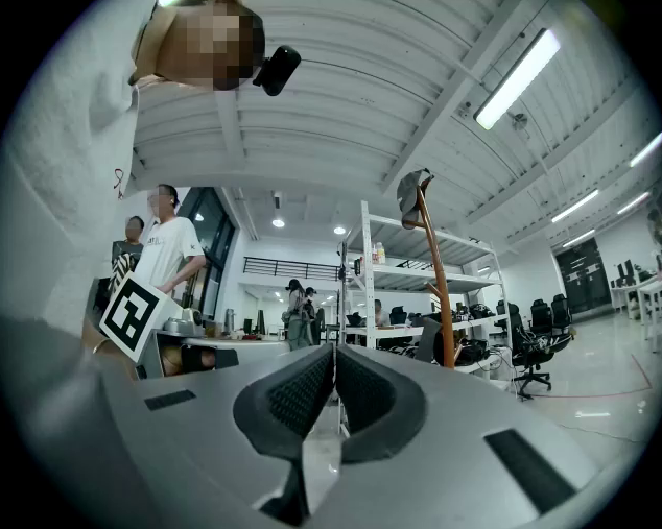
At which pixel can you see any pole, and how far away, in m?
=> x=440, y=278, 0.47 m
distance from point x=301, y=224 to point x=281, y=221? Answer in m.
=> 0.79
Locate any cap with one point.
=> x=414, y=192
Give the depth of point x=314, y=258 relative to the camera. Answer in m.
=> 6.82
